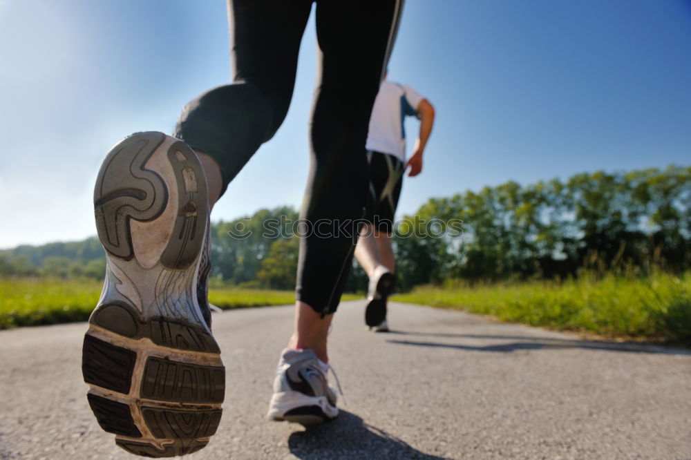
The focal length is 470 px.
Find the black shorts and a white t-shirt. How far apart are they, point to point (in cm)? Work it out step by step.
Black shorts: pixel (384, 189), depth ≈ 266.1 cm
White t-shirt: pixel (391, 118), depth ≈ 278.4 cm
Difference across the image ≈ 43.7 cm
Depth difference = 278.4 - 266.1 = 12.3 cm
Straight-line distance = √(difference across the image² + depth difference²) = √(43.7² + 12.3²) = 45.4 cm
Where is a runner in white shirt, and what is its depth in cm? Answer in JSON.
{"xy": [388, 186], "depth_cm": 267.6}
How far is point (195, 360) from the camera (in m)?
0.784
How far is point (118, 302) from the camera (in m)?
0.784
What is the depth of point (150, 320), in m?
0.778
